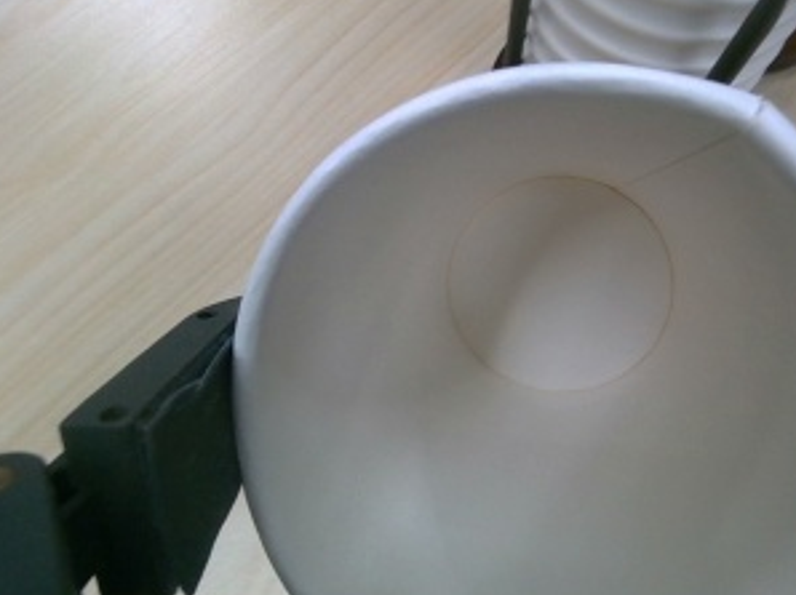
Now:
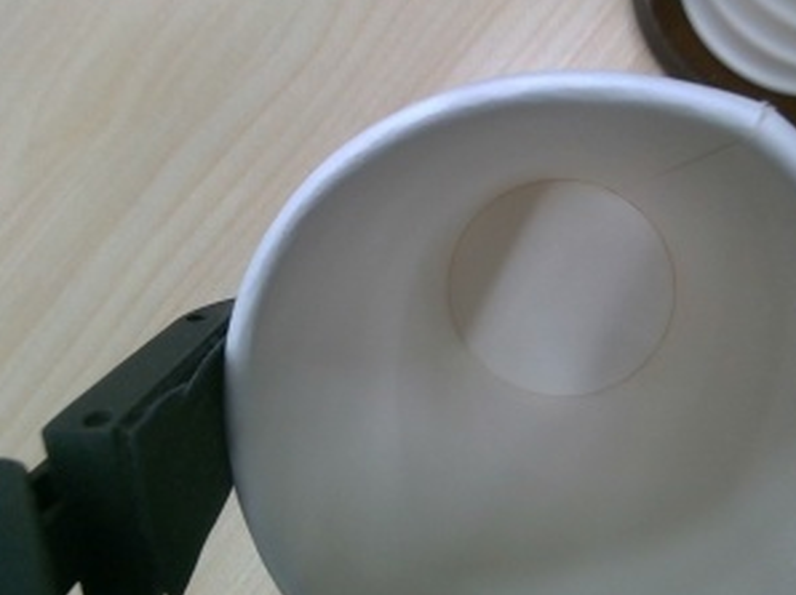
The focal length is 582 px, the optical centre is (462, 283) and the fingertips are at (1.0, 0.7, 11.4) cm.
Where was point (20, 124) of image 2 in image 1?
out of view
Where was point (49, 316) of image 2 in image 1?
out of view
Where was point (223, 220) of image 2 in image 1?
[149, 252]
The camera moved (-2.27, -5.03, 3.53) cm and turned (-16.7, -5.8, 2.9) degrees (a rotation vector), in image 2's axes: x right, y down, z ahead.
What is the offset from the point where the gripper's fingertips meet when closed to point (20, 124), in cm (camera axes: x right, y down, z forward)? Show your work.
In image 1: out of view, so can't triangulate
Depth ≈ 18.7 cm
Right of the camera ≈ -14.4 cm
Down from the camera ≈ -5.2 cm
From the fingertips = (right, down, depth) − fingertips = (-14.4, -5.2, 18.7) − (1.0, 0.7, 11.4) = (-15.4, -5.9, 7.3) cm
Between the fingers? no
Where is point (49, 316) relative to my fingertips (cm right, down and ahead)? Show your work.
In image 1: out of view, so can't triangulate
Depth ≈ 18.1 cm
Right of the camera ≈ -13.0 cm
Down from the camera ≈ 1.0 cm
From the fingertips = (right, down, depth) − fingertips = (-13.0, 1.0, 18.1) − (1.0, 0.7, 11.4) = (-14.0, 0.3, 6.7) cm
Between the fingers? no
